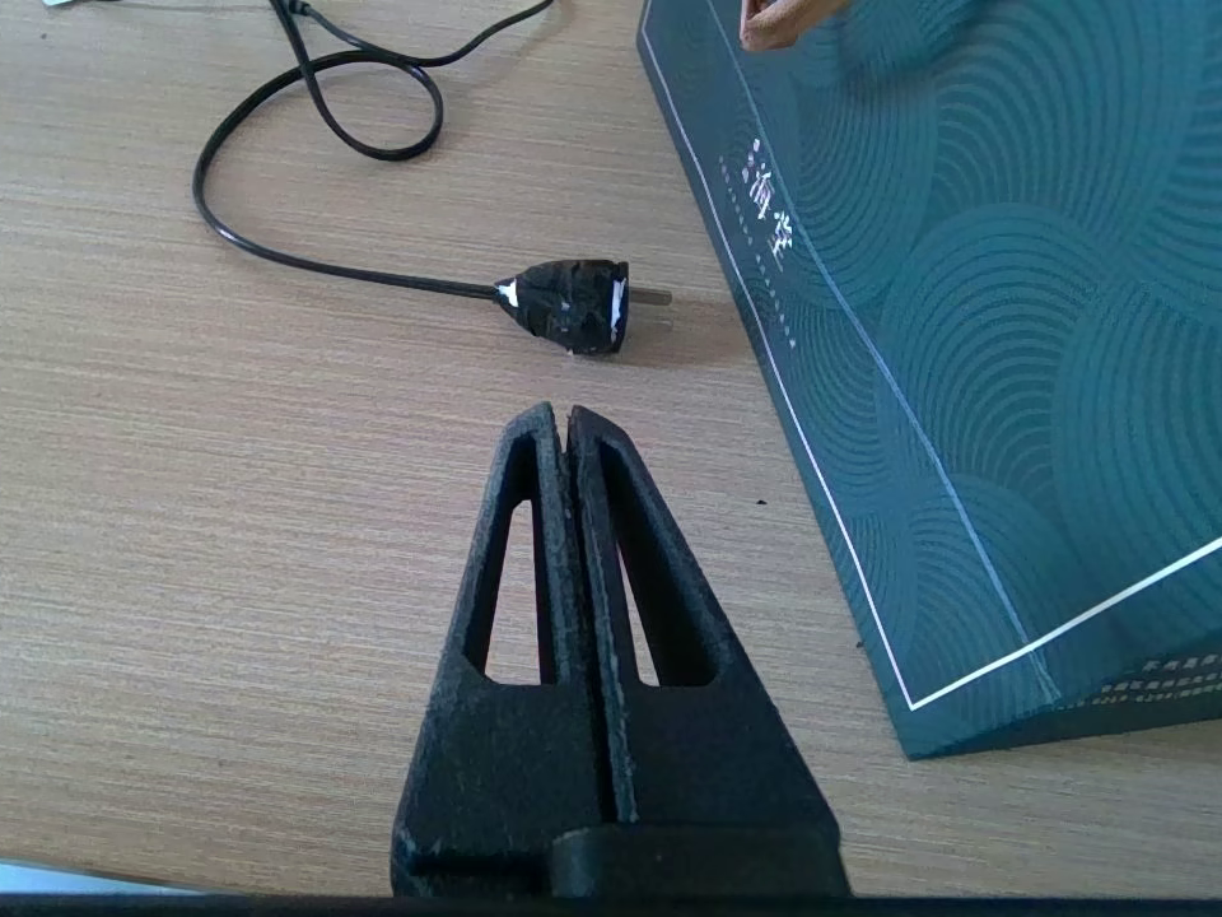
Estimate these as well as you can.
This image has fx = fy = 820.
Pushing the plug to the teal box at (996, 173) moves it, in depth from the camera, closer
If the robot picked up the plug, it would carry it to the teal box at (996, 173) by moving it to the right in the frame.
